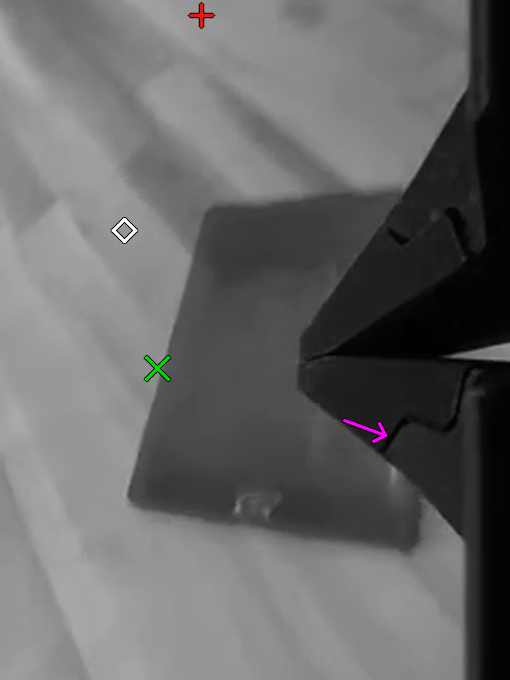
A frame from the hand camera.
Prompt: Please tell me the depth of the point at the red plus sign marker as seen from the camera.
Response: 49.9 centimetres or so.

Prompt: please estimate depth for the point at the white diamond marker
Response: The camera is 43.0 centimetres from the point at the white diamond marker.

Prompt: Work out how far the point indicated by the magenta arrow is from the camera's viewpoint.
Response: It's roughly 7.4 centimetres from the lens.

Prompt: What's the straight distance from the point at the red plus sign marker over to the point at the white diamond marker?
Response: Estimated: 18.0 centimetres.

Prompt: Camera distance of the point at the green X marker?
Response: 37.0 centimetres from the camera.

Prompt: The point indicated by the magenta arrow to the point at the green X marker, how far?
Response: Roughly 30.4 centimetres.

